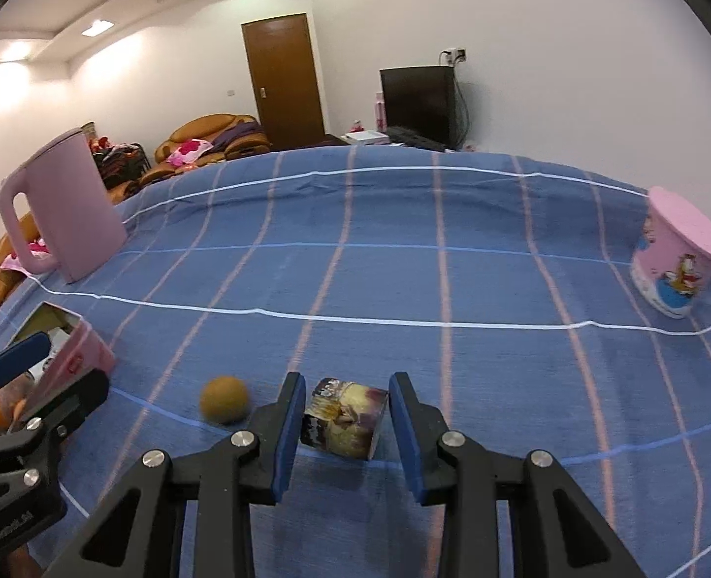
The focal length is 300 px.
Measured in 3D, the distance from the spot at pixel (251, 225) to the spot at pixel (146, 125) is 433.1 centimetres.
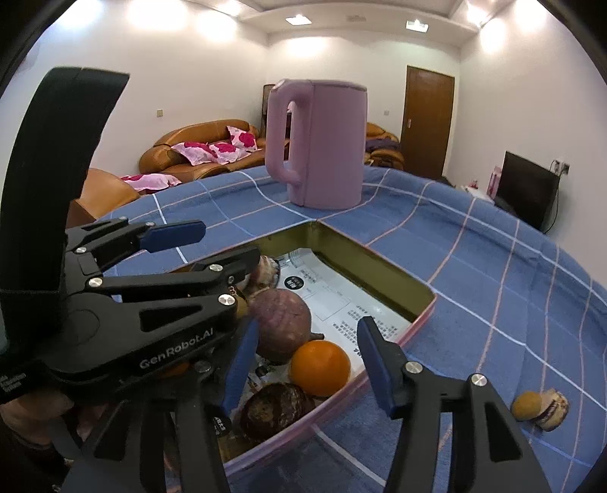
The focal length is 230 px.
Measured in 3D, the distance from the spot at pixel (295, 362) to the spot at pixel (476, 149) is 340.5 centimetres.
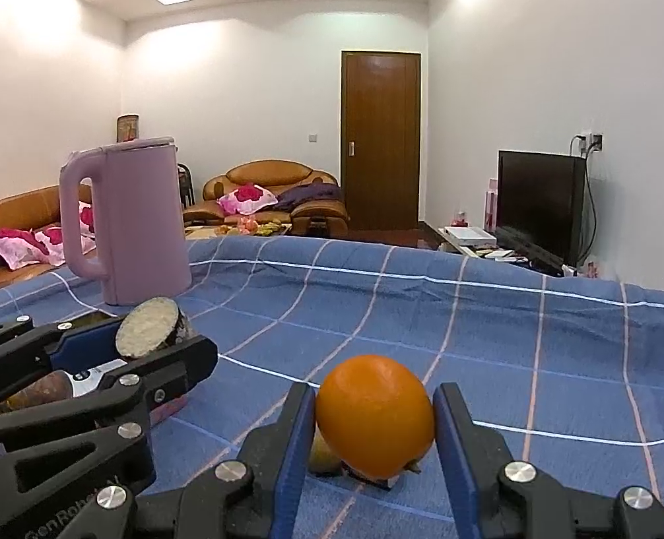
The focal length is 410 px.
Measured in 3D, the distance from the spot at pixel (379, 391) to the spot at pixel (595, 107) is 179.2 centimetres.
